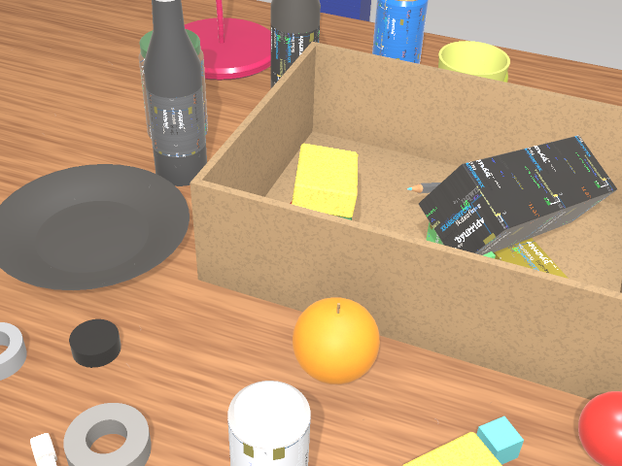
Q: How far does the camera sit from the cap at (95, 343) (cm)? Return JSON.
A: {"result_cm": 70.1}
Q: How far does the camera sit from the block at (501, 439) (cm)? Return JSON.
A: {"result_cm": 62.7}
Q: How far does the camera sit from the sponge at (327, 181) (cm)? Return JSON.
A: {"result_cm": 74.7}
